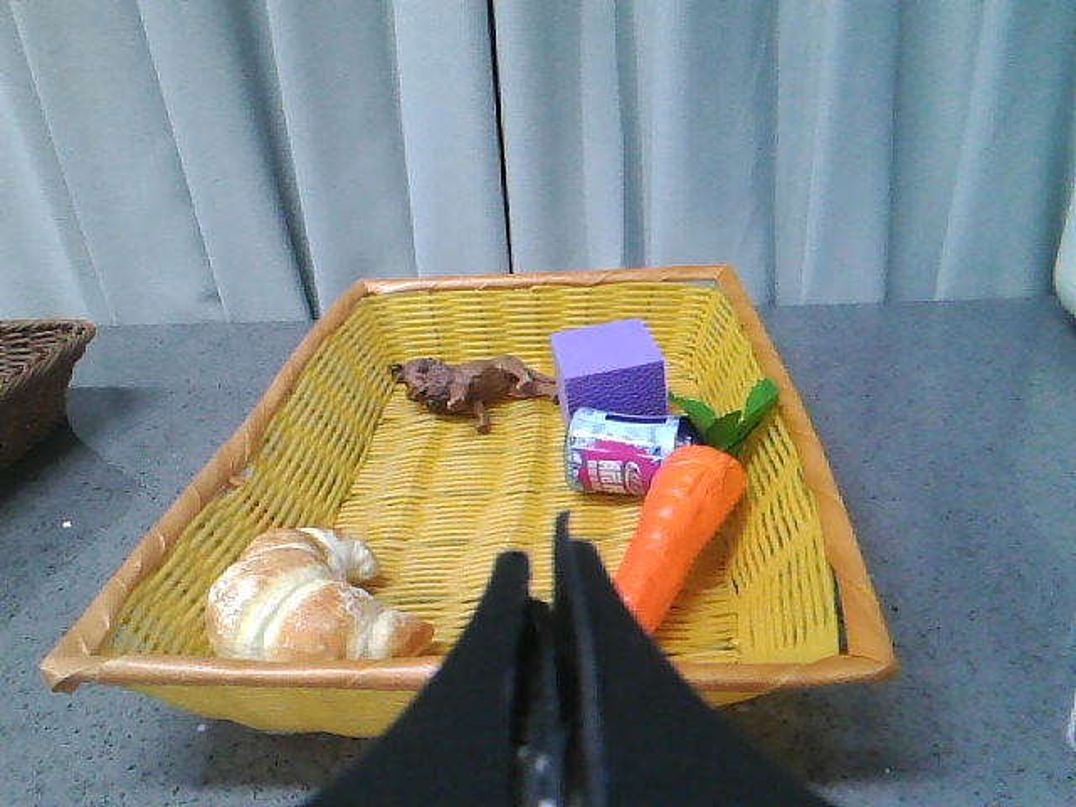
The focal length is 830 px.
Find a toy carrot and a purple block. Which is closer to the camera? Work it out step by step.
Toy carrot: at (700, 483), depth ≈ 38.2 cm
Purple block: at (611, 365), depth ≈ 47.9 cm
Depths: 38.2 < 47.9
Closer: toy carrot
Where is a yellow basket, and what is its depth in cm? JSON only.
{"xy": [775, 609], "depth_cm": 33.6}
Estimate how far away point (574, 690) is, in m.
0.08
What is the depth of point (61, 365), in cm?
56.6
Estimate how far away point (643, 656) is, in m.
0.08
